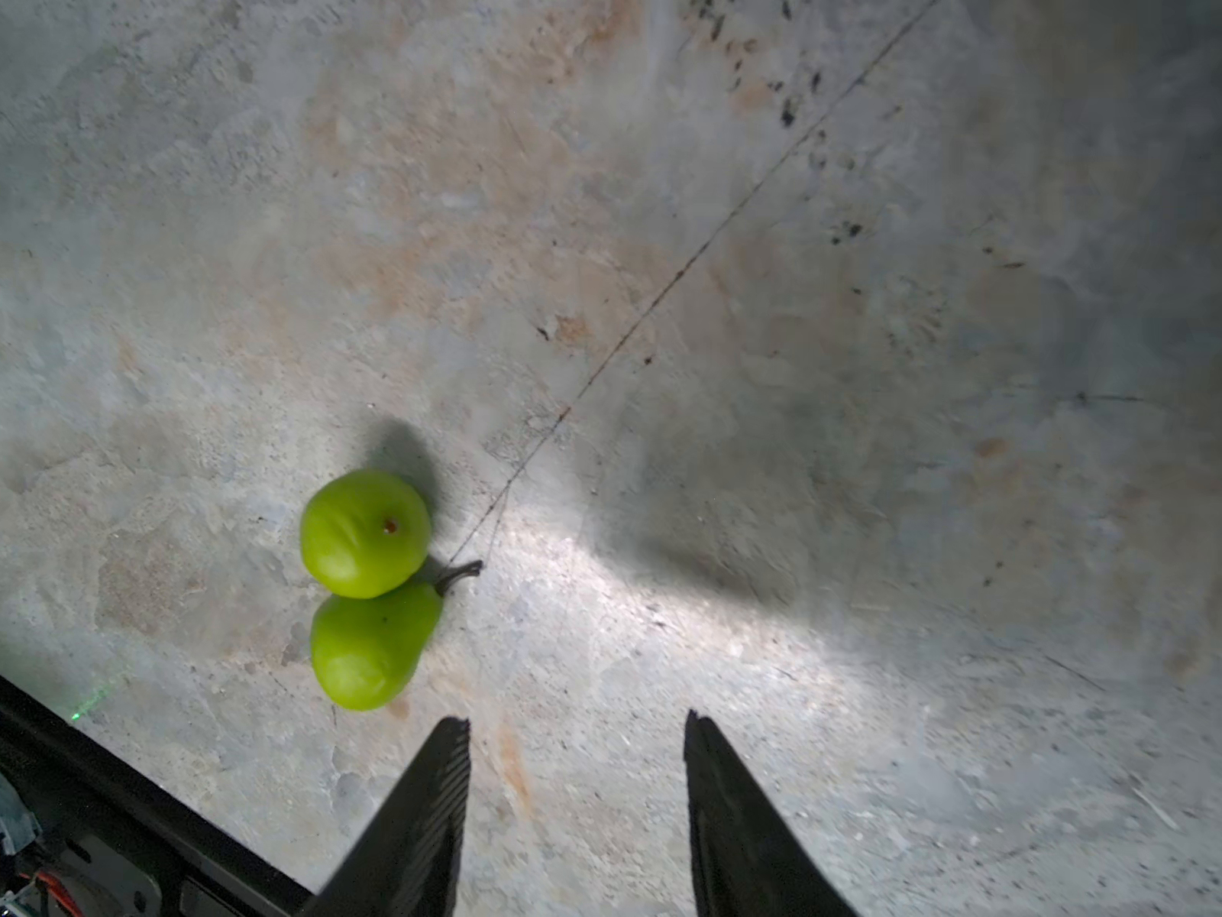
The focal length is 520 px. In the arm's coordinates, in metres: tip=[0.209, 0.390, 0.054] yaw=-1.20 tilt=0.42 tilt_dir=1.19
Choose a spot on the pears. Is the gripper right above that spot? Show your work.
Pears: at (364, 587)
Going straight down, the gripper lands at: (618, 622)
Gap right in the picture ≈ -0.058 m
Gap up in the picture ≈ 0.013 m
Picture right, in the arm's axes = (cos(yaw), sin(yaw)) = (cos(-1.20), sin(-1.20)) = (0.362, -0.932)
Picture up, in the arm's axes = (-sin(yaw), cos(yaw)) = (0.932, 0.362)
Move = gap right × picture right + gap up × picture up = -0.058 × (0.362, -0.932) + 0.013 × (0.932, 0.362) = (-0.009, 0.059) m
Goal = tip + move = (0.209, 0.390) + (-0.009, 0.059) = (0.200, 0.449) m
Length of the move = √((-0.009)² + 0.059²) = 0.060 m
Lined up (within 0.02 m)? 0.060 ≥ 0.02, so no
